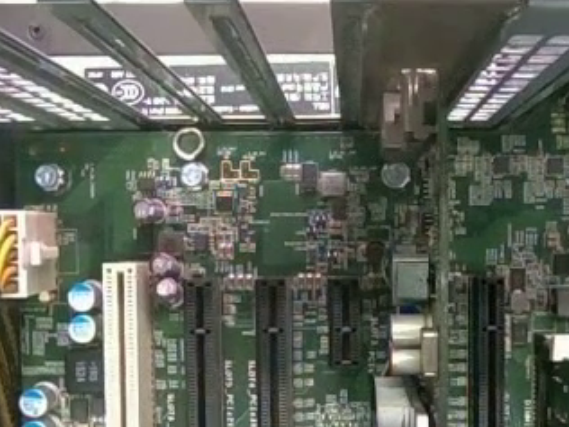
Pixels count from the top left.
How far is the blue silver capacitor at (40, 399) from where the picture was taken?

200 millimetres

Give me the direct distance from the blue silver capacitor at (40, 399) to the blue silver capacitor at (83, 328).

24 millimetres

